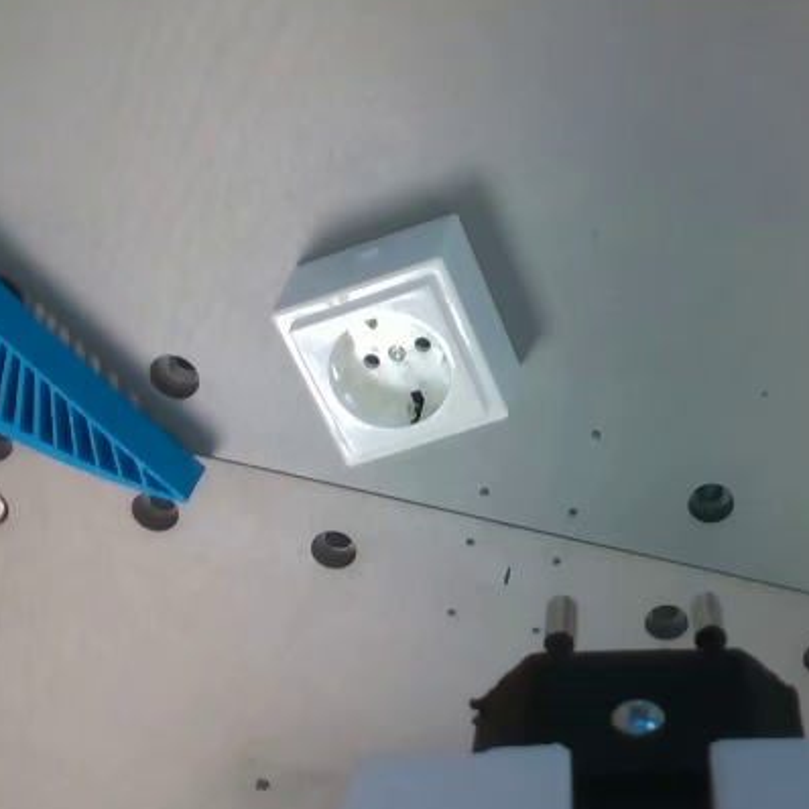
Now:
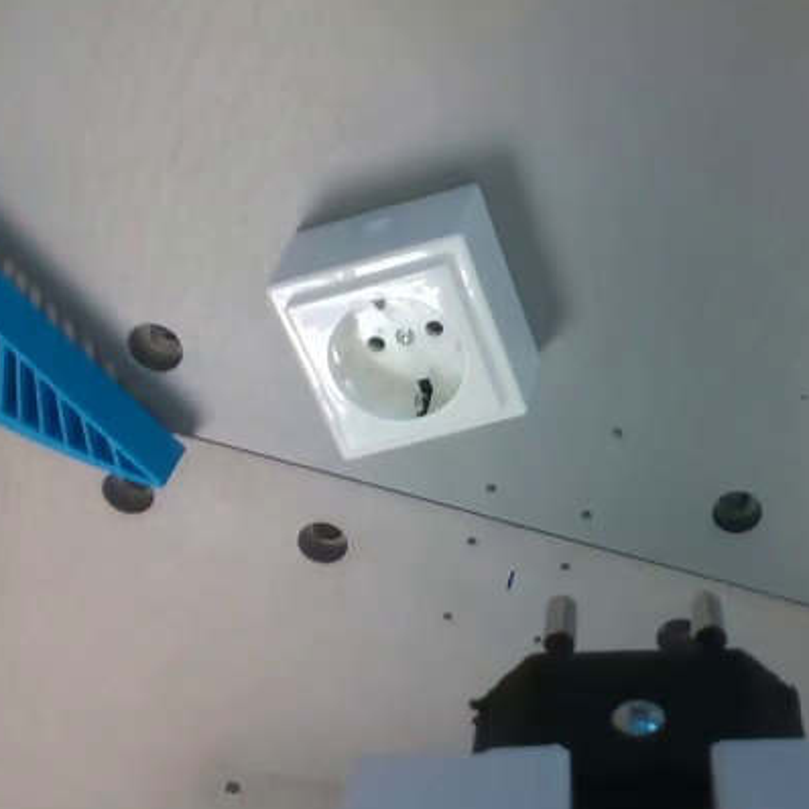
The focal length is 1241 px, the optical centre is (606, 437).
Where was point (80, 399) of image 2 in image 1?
[108, 424]
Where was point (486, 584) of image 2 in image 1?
[485, 581]
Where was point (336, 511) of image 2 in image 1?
[344, 520]
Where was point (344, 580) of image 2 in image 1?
[354, 584]
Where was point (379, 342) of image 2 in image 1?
[374, 359]
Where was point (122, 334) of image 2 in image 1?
[144, 366]
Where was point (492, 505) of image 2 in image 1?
[486, 507]
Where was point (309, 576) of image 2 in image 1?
[322, 581]
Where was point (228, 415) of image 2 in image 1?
[243, 435]
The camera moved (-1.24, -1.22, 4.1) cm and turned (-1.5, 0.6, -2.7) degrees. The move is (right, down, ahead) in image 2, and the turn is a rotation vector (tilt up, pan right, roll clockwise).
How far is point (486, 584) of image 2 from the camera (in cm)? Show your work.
Same point in image 1: (485, 581)
Lens distortion: small
With the camera's turn undone = (485, 581) rotated by (1.5, -0.6, 2.7) degrees = (466, 542)
Disparity in y = 542 - 584 = -42 px
Pixels from centre = 542 - 437 = 105 px
Depth = (focal length × move down - pixels from centre × move ahead) / disparity = (1241 × (-1.22) - 105 × 4.1) / (-42) = (-1514.02 - 430.5) / (-42) = -1944.52 / (-42) = 46.3 cm
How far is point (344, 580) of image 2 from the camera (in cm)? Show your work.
Same point in image 1: (354, 584)
Lens distortion: small
With the camera's turn undone = (354, 584) rotated by (1.5, -0.6, 2.7) degrees = (335, 539)
Disparity in y = 539 - 580 = -41 px
Pixels from centre = 539 - 437 = 102 px
Depth = (focal length × move down - pixels from centre × move ahead) / disparity = (1241 × (-1.22) - 102 × 4.1) / (-41) = (-1514.02 - 418.2) / (-41) = -1932.22 / (-41) = 47.1 cm
